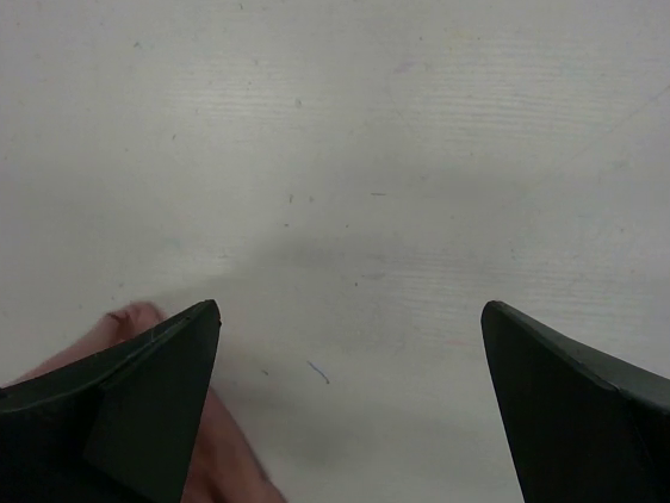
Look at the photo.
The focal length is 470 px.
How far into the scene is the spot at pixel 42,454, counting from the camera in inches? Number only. 3
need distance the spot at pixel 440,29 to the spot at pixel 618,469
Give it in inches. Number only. 11
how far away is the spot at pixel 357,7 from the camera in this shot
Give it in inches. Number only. 12
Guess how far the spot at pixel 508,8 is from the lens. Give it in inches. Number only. 11
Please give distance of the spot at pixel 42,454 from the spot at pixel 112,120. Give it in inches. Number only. 14
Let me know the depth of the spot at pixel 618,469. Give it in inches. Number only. 3
